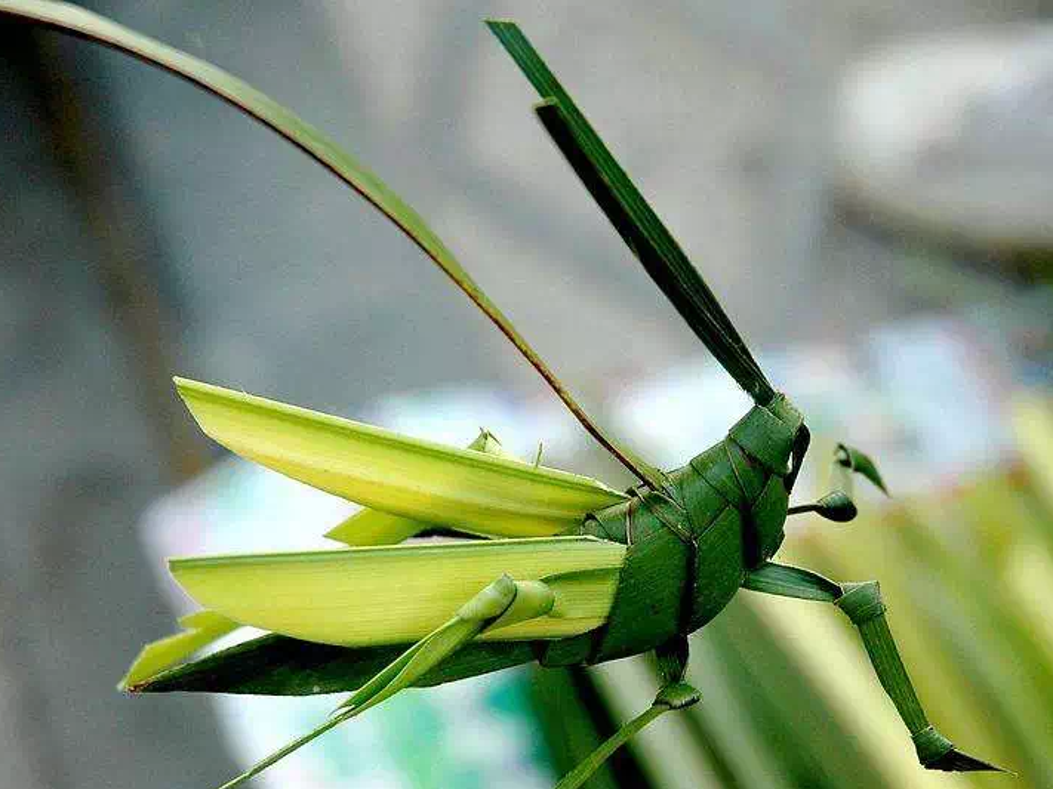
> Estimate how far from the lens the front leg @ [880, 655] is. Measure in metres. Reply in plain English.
Relative to the camera, the front leg @ [880, 655] sits at a depth of 0.230 metres.
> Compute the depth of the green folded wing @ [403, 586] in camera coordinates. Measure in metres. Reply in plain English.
The camera depth at the green folded wing @ [403, 586] is 0.221 metres.
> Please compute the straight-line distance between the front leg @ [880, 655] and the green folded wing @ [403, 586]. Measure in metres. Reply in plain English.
Measured point to point, the front leg @ [880, 655] and the green folded wing @ [403, 586] are 0.073 metres apart.
